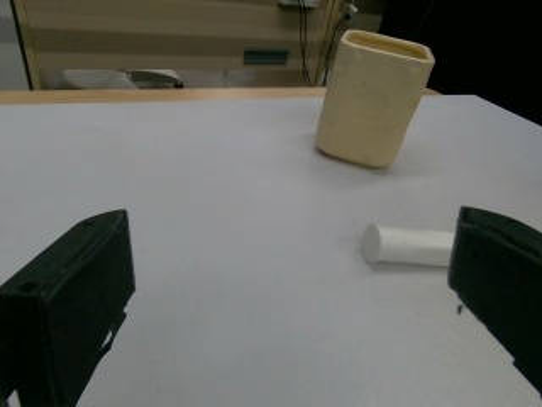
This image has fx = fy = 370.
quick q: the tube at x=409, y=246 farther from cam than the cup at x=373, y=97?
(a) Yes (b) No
(b) No

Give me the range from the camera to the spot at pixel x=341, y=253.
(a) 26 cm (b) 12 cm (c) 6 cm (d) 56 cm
(a) 26 cm

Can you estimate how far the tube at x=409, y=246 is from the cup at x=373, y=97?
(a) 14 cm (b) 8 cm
(a) 14 cm

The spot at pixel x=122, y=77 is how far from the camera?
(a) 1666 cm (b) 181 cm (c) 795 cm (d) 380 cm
(b) 181 cm

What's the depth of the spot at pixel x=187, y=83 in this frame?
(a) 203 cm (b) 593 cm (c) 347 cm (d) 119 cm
(a) 203 cm

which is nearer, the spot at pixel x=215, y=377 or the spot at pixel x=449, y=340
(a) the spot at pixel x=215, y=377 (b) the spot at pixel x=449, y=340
(a) the spot at pixel x=215, y=377

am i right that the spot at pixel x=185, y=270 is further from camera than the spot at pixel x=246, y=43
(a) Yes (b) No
(b) No

